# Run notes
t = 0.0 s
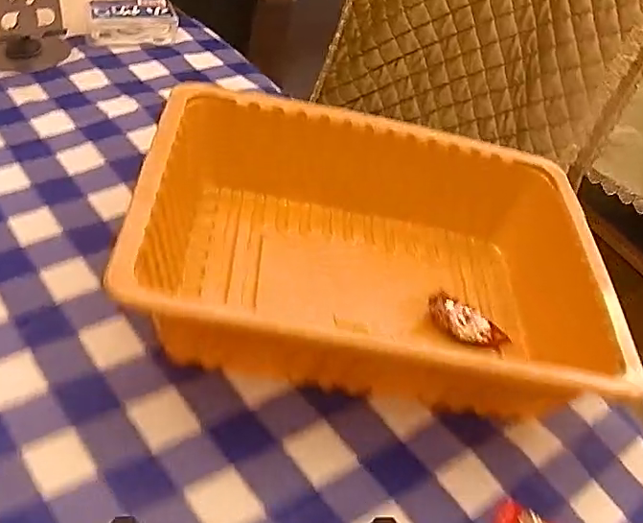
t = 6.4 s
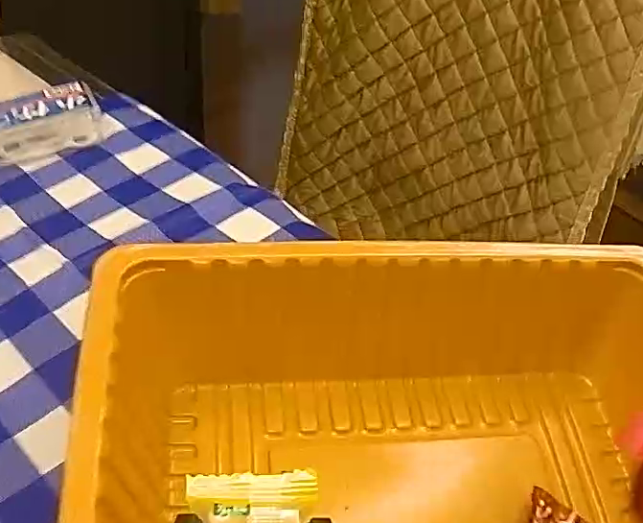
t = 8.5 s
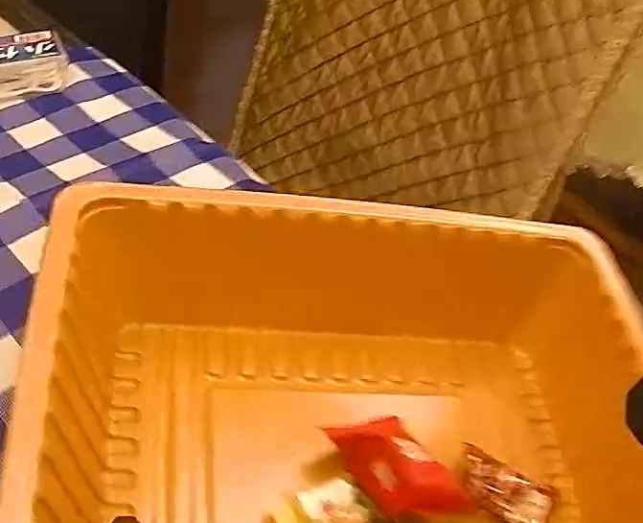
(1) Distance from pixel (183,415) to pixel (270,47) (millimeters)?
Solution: approximately 659 millimetres
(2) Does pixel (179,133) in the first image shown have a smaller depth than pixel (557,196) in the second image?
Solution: yes
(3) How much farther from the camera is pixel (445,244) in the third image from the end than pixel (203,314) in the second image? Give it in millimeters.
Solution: 184 millimetres
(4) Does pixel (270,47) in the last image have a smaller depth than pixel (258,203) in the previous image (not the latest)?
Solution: no
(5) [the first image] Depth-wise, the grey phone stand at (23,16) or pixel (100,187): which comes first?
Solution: pixel (100,187)
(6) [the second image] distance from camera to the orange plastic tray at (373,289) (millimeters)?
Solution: approximately 324 millimetres
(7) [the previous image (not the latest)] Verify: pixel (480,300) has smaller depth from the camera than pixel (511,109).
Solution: yes
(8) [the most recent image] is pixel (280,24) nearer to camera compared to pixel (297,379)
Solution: no
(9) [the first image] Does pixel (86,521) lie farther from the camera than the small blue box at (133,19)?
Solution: no
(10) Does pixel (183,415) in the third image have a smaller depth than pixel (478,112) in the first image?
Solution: yes
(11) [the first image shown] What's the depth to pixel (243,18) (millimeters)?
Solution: approximately 1170 millimetres
